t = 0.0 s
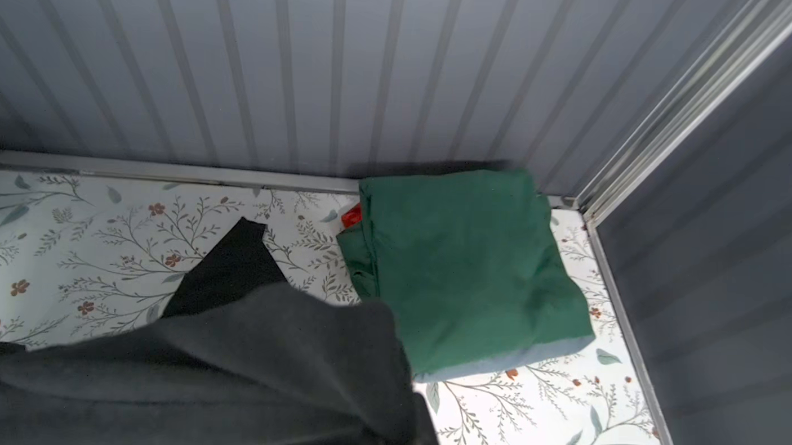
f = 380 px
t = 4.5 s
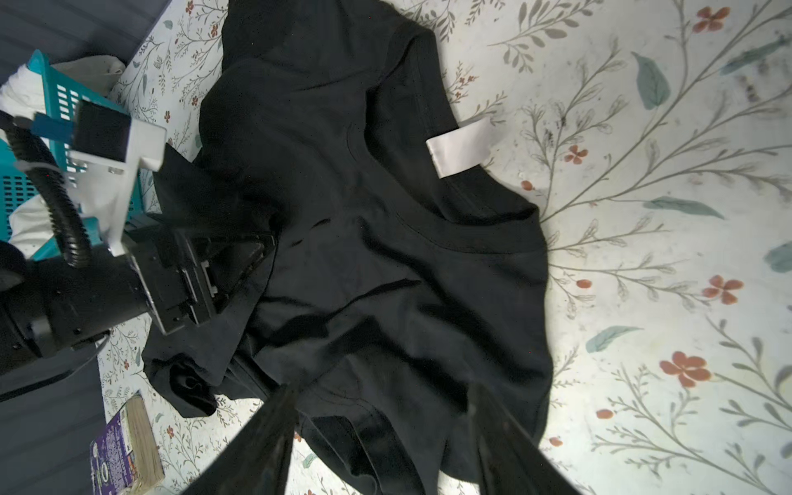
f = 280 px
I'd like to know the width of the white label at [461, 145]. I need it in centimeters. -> The width of the white label at [461, 145] is 2.9 cm.
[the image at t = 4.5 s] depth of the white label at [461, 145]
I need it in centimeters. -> In camera coordinates, the white label at [461, 145] has a depth of 21.0 cm.
